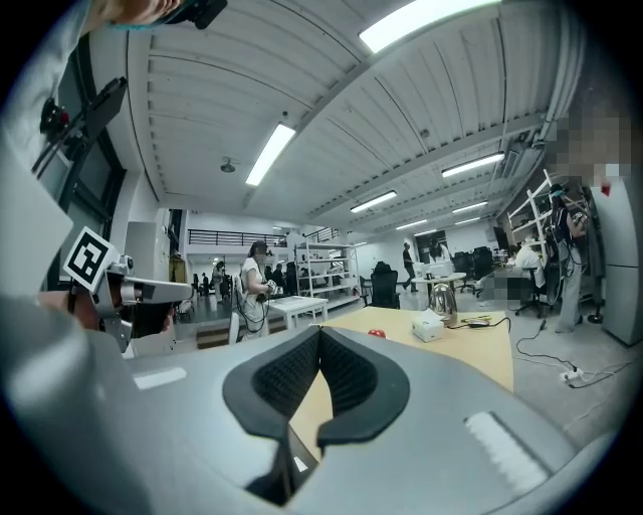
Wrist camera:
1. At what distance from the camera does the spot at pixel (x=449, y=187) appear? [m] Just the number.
3.165
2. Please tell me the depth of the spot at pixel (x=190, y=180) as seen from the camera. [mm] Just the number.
2063
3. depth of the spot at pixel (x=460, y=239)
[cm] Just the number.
403.3
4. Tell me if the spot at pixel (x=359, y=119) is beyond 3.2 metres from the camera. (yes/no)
No
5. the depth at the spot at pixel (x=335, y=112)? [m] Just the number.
1.395
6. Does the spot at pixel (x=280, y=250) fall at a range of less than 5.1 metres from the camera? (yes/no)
No
